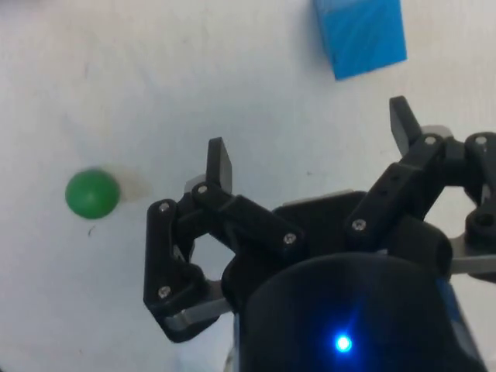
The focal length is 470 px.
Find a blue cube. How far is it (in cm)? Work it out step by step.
Location: (362, 32)
Endpoints: (323, 40), (402, 25)
Span in pixels = sqrt((402 - 323)^2 + (40 - 25)^2) = 80 px
True span: about 5.0 cm
Depth = focal length * true span / span in pixels = 470 * 5.0 / 80 = 29.4 cm
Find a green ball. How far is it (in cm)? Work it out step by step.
Location: (91, 191)
Endpoints: (69, 182), (115, 205)
Span in pixels = sqrt((115 - 69)^2 + (205 - 182)^2) = 51 px
True span: about 4.3 cm
Depth = focal length * true span / span in pixels = 470 * 4.3 / 51 = 39.6 cm
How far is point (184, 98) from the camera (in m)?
0.391
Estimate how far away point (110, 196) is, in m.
0.417
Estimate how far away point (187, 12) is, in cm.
34.8
